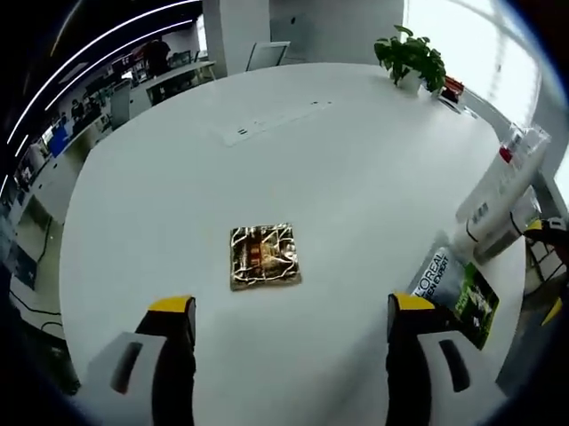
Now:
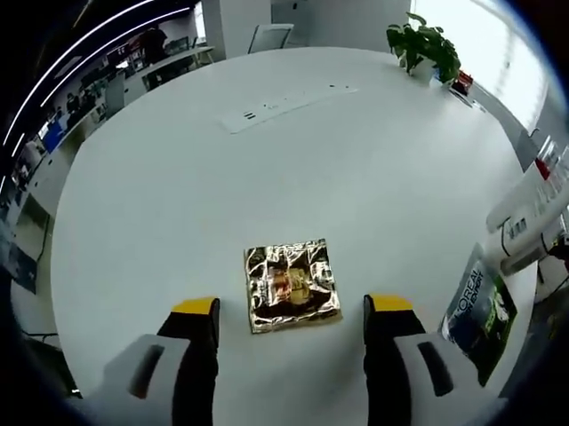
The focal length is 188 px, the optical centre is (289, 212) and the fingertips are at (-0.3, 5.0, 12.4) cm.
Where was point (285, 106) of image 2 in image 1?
[277, 122]
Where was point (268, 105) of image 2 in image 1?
[258, 121]
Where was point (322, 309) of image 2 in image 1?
[286, 273]
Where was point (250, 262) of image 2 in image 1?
[235, 237]
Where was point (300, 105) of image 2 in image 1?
[291, 119]
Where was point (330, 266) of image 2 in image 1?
[293, 242]
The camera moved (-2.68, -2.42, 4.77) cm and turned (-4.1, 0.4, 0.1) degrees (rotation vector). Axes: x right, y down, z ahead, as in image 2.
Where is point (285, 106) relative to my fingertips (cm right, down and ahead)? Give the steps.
Match in image 1: (277, 122)
Lens distortion: too large to triangulate
Depth ≈ 26.2 cm
Right of the camera ≈ -0.5 cm
Down from the camera ≈ -16.5 cm
Offset = (right, down, depth) − fingertips = (-0.5, -16.5, 26.2) − (-0.3, 5.0, 12.4) = (-0.2, -21.5, 13.8) cm
Between the fingers? no
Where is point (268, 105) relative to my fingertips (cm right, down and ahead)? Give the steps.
Match in image 1: (258, 121)
Lens distortion: large, but it has little effect on this depth
Without the rotation = (258, 121) rotated by (4.1, -0.4, -0.1) degrees = (255, 104)
Shift in x = 255 − 268 = -13 px
Pixels from centre = 255 − 289 = -34 px
Depth = (focal length × move right − pixels from centre × move ahead) ÷ shift = (188 × (-2.68) − (-34) × 4.77) ÷ (-13) = (-503.84 − (-162.18)) ÷ (-13) = -341.66 ÷ (-13) = 26.3 cm
Right of the camera ≈ -3.3 cm
Down from the camera ≈ -17.0 cm
Offset = (right, down, depth) − fingertips = (-3.3, -17.0, 26.3) − (-0.3, 5.0, 12.4) = (-3.0, -22.0, 13.9) cm
Between the fingers? no
